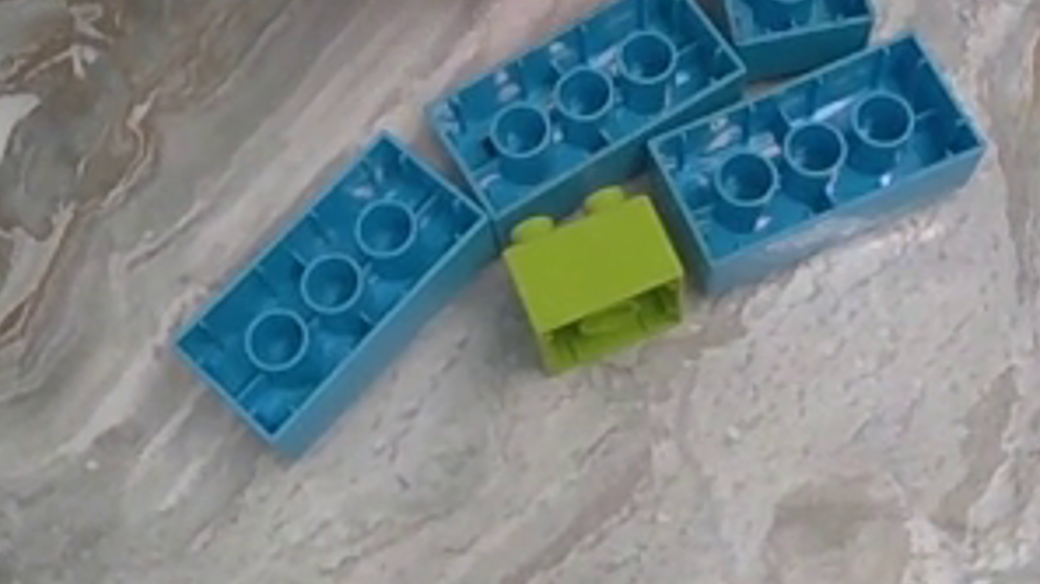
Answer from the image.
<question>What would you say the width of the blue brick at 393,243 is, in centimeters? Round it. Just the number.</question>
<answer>4</answer>
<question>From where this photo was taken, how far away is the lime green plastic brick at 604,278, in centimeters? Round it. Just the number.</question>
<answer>27</answer>
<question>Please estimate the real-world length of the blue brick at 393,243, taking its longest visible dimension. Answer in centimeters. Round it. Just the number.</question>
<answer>6</answer>
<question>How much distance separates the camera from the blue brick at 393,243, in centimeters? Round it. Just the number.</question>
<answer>30</answer>
